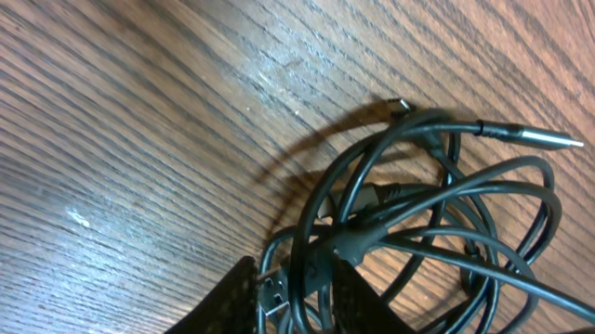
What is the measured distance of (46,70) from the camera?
0.304 feet

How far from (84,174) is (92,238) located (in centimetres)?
2.6

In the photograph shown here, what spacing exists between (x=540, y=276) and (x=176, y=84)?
0.888 feet

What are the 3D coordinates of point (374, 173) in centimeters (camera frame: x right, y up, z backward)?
(3.6, -0.3, -14.3)

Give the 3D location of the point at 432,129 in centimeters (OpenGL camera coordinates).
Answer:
(6.0, 1.7, -13.4)

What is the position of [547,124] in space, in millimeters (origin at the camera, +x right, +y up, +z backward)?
(140, 24, -168)

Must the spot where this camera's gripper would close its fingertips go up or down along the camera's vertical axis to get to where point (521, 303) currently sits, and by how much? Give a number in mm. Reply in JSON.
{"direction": "down", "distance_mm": 69}

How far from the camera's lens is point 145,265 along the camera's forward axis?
0.124m

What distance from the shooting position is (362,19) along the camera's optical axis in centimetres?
11.7

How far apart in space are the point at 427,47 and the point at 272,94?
7.1 centimetres

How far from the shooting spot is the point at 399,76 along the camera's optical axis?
0.130 m

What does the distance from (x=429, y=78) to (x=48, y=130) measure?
5.83 inches

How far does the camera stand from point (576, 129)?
0.579 feet

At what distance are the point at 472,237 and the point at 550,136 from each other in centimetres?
7.3

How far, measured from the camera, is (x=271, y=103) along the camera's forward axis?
0.117 metres

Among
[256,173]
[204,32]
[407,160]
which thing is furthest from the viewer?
[407,160]

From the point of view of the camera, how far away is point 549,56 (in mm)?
152

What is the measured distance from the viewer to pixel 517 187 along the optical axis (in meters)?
0.141

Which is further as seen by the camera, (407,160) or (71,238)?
(407,160)

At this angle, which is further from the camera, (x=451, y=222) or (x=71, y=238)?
(x=451, y=222)

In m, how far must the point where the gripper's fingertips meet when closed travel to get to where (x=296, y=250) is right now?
0.015

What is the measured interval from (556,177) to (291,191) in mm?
172

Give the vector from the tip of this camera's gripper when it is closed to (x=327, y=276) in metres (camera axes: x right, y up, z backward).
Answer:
(0.012, -0.006, -0.014)

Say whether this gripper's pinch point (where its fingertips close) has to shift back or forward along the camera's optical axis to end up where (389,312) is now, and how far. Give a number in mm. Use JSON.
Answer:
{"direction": "back", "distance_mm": 34}

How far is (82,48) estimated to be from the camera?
94 millimetres

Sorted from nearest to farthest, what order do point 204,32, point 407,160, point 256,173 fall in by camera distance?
point 204,32, point 256,173, point 407,160
